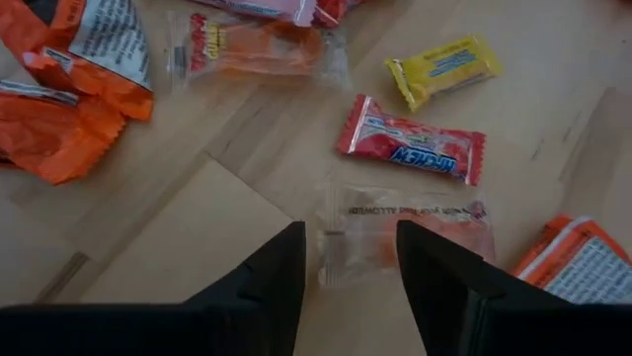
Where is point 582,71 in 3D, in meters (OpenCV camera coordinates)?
(0.142, -0.059, 0.170)

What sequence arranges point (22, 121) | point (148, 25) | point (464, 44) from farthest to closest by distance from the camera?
point (464, 44)
point (148, 25)
point (22, 121)

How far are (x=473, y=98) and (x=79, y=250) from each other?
171 millimetres

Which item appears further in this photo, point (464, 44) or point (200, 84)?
point (464, 44)

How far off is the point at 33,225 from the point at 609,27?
291mm

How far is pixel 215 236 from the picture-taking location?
0.11 m

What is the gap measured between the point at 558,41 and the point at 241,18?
16.8 centimetres

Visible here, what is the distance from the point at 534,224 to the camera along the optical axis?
14.3 centimetres

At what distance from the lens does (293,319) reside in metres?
0.08

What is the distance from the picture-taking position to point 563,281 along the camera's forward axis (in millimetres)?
118

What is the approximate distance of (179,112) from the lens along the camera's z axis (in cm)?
12.1

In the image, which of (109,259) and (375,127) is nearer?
(109,259)

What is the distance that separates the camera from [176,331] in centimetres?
3.6

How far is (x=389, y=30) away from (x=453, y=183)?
0.08 m

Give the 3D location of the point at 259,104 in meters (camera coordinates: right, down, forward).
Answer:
(-0.024, -0.031, 0.128)

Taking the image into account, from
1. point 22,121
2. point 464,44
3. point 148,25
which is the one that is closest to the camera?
point 22,121

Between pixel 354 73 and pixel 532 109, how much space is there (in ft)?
0.31

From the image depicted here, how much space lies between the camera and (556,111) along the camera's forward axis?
0.16 meters

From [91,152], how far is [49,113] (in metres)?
0.02

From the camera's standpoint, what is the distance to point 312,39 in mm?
130

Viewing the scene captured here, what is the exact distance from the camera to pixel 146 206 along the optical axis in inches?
4.38

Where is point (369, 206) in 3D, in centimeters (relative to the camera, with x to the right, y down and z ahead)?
(2.1, 1.0, 12.9)
